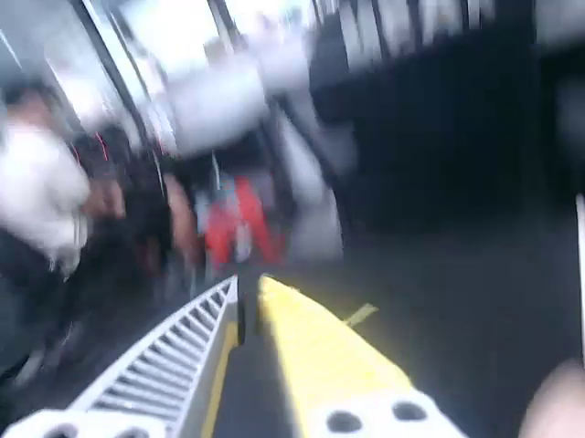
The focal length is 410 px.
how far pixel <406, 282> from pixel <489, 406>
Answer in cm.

23.8 centimetres.

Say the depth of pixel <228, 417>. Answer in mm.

442 millimetres.

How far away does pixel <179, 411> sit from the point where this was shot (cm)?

7.7 centimetres.

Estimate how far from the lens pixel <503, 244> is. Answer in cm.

61.2 centimetres.

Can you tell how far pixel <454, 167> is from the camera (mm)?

678 millimetres.

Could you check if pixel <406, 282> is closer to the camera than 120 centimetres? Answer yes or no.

Yes.

